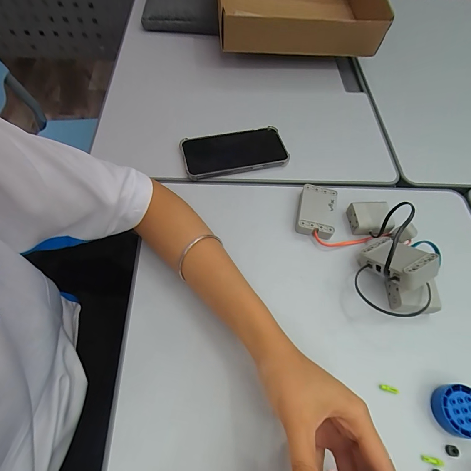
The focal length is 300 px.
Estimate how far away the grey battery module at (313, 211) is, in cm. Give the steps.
Opposite edges: (317, 185), (309, 235)
Physical span parallel to the image plane ~ 7.2 cm
Span in pixels = sqrt((317 - 309)**2 + (235 - 185)**2) = 51 px
Distance from the camera = focal length * physical span / span in pixels = 300 * 7.2 / 51 = 42.4 cm
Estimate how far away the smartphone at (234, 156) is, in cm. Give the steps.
Opposite edges: (183, 161), (284, 144)
Physical span parallel to the image plane ~ 16.2 cm
Span in pixels = sqrt((284 - 183)**2 + (161 - 144)**2) = 102 px
Distance from the camera = focal length * physical span / span in pixels = 300 * 16.2 / 102 = 47.6 cm
